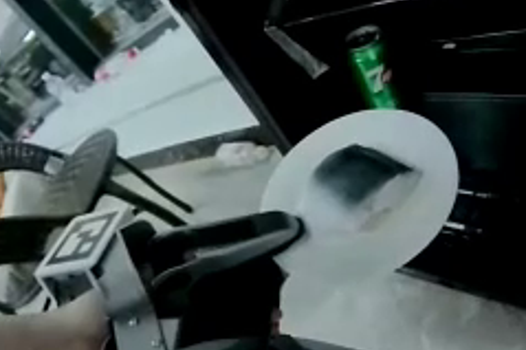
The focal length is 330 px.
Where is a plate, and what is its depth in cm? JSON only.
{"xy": [406, 210], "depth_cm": 19.9}
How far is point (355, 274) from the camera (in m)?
0.20
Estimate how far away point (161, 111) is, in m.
1.04
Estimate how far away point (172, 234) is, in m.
0.22
